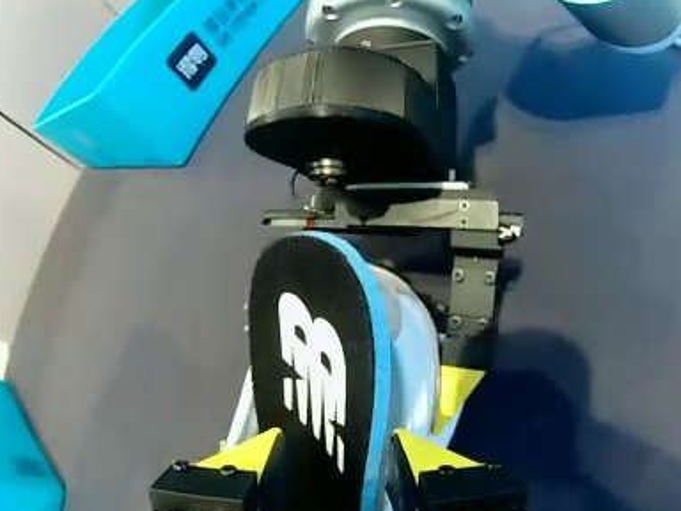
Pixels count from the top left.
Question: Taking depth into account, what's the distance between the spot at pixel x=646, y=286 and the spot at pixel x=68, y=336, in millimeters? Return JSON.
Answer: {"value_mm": 576}

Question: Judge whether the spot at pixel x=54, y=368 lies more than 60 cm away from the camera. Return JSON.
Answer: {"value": false}

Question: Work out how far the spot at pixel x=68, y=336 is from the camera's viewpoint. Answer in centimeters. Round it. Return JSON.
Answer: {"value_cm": 38}

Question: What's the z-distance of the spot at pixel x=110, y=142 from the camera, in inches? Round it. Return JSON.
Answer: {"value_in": 15}

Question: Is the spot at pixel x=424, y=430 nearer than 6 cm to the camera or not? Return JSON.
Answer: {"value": false}

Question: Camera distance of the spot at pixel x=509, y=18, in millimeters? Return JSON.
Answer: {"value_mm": 309}

